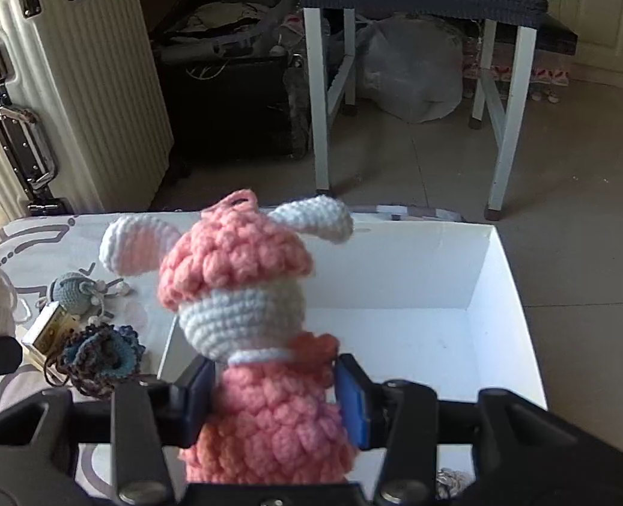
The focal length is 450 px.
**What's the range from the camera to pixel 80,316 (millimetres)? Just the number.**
469

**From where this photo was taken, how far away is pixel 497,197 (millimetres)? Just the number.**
779

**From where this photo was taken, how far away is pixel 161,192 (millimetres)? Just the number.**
916

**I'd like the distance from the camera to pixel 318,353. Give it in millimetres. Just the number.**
126

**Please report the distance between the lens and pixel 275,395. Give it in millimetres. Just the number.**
113

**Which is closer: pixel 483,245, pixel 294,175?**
pixel 483,245

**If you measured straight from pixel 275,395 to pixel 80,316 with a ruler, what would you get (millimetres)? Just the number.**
442

